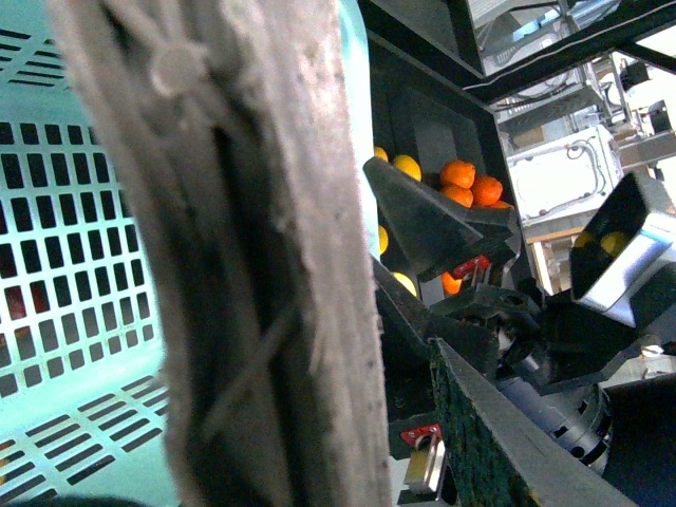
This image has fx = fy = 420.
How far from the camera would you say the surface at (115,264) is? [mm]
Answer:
315
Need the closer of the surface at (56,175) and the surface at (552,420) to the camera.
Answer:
surface at (552,420)
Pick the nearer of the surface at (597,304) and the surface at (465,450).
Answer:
surface at (465,450)
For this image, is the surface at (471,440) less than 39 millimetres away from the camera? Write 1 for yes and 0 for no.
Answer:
0
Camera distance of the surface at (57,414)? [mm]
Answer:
282
